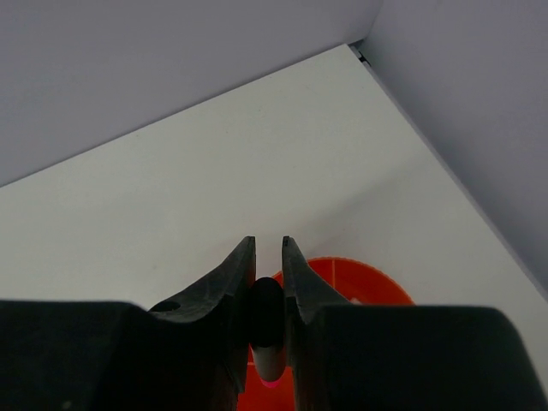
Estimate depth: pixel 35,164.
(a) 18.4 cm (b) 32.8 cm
b
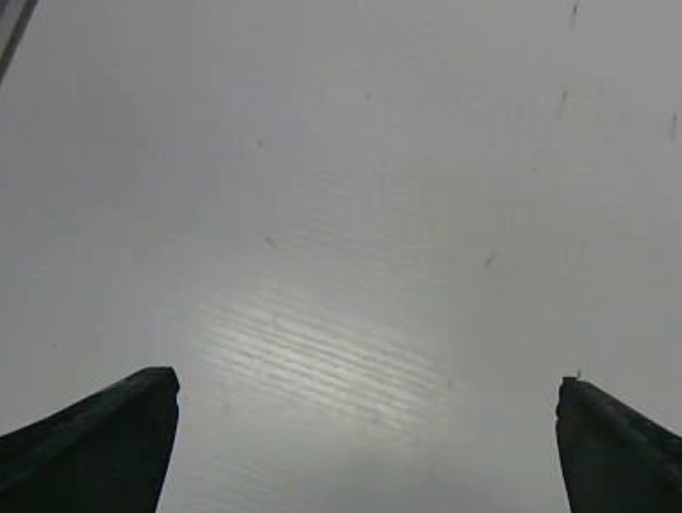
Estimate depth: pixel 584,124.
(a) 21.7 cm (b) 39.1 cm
b
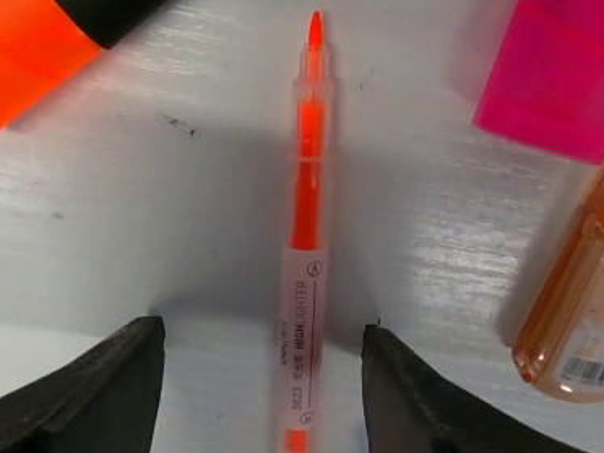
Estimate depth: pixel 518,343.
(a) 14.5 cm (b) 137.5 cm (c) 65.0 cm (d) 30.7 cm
a
